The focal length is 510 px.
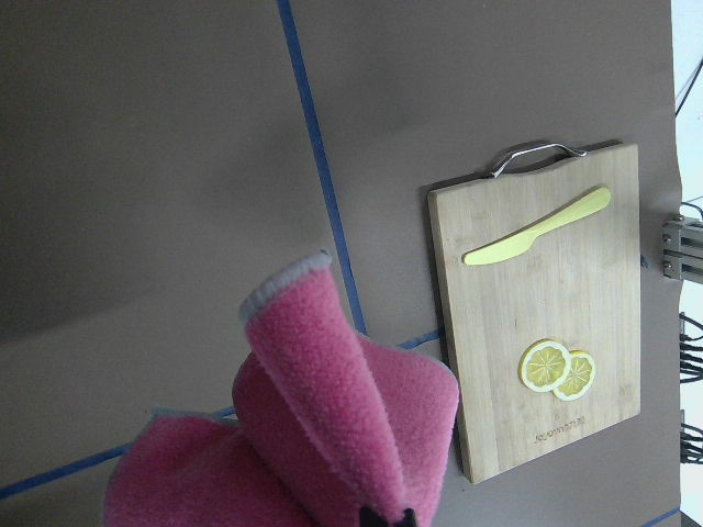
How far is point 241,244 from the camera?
43.3 cm

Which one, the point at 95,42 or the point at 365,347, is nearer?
the point at 365,347

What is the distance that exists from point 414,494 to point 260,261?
1.051 ft

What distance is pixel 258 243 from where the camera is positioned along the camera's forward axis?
0.44m

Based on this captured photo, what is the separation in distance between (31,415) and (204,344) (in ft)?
0.47

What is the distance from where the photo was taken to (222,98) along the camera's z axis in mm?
403

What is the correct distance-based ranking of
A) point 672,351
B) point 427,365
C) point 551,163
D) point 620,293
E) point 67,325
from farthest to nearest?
point 672,351, point 620,293, point 551,163, point 67,325, point 427,365

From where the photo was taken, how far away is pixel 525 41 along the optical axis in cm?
47.6

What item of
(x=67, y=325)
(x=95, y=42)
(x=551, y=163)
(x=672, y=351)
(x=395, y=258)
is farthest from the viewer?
(x=672, y=351)

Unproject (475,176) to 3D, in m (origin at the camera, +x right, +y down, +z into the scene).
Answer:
(0.118, -0.087, 0.491)

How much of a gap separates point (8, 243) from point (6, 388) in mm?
116

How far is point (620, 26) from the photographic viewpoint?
506 mm

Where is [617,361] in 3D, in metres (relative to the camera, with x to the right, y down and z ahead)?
(0.308, 0.111, 0.591)

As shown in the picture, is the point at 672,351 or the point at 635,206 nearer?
the point at 635,206

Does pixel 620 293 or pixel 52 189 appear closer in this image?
pixel 52 189

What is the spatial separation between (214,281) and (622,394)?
0.49 m

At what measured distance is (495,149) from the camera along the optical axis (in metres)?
0.49

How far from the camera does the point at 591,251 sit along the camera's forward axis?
541 mm

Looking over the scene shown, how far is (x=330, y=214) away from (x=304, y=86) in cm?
10.9

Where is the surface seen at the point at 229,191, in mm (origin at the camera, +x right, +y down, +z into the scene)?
(-101, -62, 420)

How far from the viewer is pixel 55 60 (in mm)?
361

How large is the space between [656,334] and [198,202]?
1.817ft

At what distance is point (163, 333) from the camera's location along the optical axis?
0.43m
